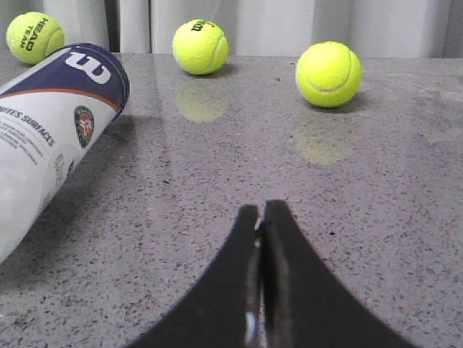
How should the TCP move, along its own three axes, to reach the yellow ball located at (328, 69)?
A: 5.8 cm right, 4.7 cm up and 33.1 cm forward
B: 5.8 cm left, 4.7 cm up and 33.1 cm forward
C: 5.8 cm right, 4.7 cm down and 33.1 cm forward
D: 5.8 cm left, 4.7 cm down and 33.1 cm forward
C

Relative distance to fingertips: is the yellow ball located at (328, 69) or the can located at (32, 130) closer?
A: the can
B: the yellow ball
A

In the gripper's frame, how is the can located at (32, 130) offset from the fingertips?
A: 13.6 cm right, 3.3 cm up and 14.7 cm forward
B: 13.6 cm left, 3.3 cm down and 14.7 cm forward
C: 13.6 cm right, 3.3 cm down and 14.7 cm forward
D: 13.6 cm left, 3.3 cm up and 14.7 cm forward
B

